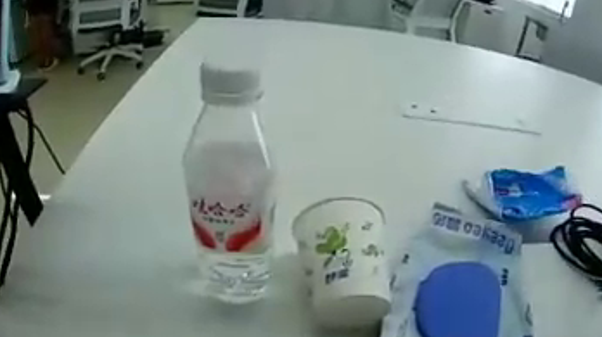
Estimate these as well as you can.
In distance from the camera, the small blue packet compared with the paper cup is farther.
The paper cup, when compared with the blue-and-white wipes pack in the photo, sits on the left.
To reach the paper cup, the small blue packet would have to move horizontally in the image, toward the left.
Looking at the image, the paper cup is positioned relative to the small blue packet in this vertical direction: down.
